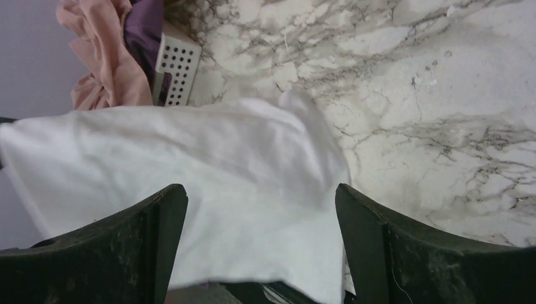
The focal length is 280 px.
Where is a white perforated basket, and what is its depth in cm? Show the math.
Location: (179, 53)
Edges: (156, 62), (196, 69)
Size in the image = sqrt((196 - 156)**2 + (69 - 62)**2) = 41 px
Actual size ~ 7.7 cm
Distance = focal length * actual size / size in the image = 280 * 7.7 / 41 = 52.6 cm
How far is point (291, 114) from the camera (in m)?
0.34
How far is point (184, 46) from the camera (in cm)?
48.3
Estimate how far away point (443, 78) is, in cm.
24.7
